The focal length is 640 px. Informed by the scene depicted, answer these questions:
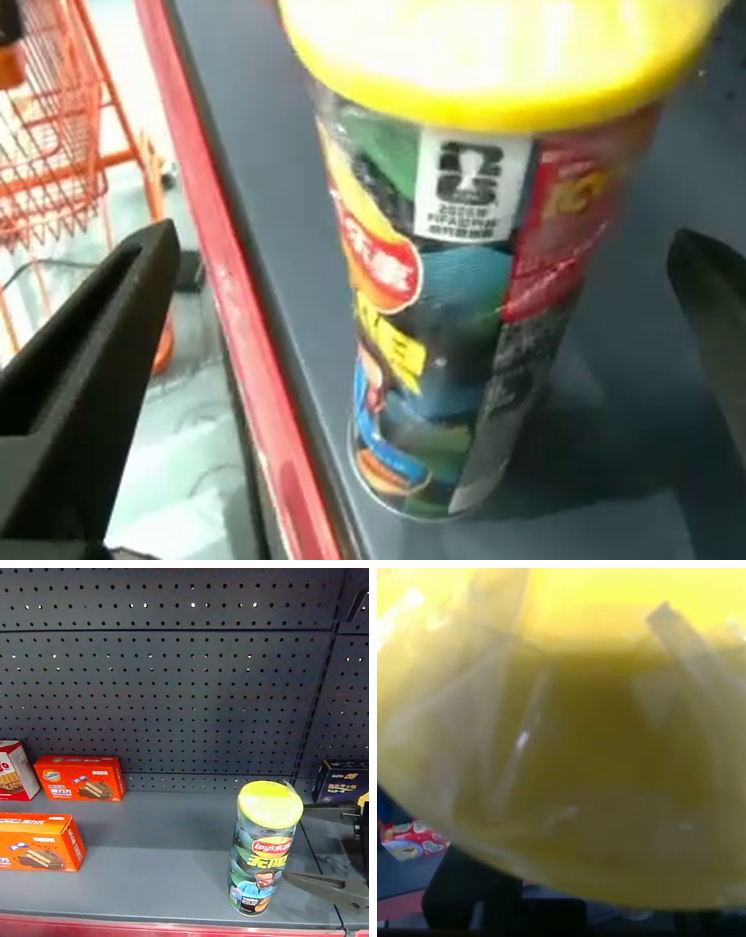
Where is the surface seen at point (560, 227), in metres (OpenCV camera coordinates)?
(0.033, -0.009, 0.113)

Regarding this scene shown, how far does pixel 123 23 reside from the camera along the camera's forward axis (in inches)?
69.22

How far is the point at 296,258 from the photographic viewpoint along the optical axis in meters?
0.334

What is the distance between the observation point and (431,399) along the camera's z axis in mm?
162

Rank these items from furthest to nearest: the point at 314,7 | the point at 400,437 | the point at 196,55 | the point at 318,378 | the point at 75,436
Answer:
the point at 196,55
the point at 318,378
the point at 400,437
the point at 314,7
the point at 75,436

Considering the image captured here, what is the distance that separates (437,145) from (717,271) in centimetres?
5.0

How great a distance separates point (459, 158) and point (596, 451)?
0.700ft

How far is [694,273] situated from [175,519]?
1.194 m

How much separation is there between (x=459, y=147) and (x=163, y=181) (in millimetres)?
1562

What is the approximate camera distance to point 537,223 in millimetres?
110

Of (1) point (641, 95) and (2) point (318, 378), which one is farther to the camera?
(2) point (318, 378)

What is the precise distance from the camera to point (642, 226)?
1.132 feet

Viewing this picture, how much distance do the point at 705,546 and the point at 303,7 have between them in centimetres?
25.2

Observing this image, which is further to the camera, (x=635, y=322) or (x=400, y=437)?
(x=635, y=322)

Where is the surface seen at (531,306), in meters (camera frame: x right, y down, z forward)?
(0.032, 0.005, 0.131)

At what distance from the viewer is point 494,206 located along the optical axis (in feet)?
0.348

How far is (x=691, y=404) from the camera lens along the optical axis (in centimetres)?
28.5

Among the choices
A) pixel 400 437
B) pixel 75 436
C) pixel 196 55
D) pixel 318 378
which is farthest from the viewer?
pixel 196 55

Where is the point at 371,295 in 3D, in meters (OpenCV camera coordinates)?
(0.000, 0.003, 0.145)

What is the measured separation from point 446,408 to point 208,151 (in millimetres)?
271

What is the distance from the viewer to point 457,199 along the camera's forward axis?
0.106m

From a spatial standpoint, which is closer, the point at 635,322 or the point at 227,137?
the point at 635,322

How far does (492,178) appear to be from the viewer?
101mm
